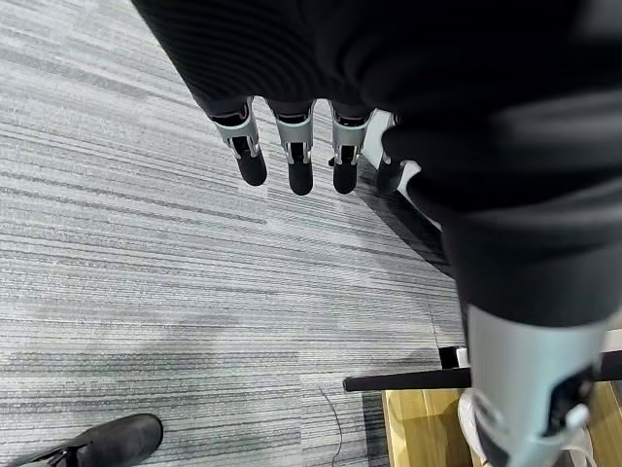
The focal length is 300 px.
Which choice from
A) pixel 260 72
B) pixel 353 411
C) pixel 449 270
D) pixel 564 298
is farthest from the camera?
pixel 449 270

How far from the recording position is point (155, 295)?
0.519 m

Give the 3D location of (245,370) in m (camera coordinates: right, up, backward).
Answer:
(-0.128, -0.210, -0.539)

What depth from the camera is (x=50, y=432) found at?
1.317ft

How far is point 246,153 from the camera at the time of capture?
154 mm

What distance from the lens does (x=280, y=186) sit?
72.8 centimetres

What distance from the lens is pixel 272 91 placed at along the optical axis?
85 mm

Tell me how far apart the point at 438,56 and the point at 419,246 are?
0.884 m

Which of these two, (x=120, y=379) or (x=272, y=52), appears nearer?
(x=272, y=52)

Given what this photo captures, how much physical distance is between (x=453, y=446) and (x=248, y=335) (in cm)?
42.5

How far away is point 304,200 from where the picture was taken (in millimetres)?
748

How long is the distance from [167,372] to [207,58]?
52.1 centimetres

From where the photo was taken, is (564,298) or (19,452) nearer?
(564,298)

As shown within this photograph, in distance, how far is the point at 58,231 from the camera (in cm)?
49.1

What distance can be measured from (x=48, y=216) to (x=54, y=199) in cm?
3.2

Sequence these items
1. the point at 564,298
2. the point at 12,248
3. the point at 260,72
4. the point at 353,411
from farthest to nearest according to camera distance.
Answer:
the point at 353,411, the point at 12,248, the point at 260,72, the point at 564,298

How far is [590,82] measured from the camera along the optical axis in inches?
1.69

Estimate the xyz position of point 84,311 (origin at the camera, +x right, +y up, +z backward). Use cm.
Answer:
(-35.8, -9.3, -46.7)

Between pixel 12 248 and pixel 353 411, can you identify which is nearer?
pixel 12 248

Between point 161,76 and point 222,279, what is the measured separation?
485mm

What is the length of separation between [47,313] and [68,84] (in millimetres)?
444

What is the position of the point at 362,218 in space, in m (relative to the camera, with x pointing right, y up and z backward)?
(0.123, 0.090, -0.822)

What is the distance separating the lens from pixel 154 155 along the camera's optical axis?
1.988ft
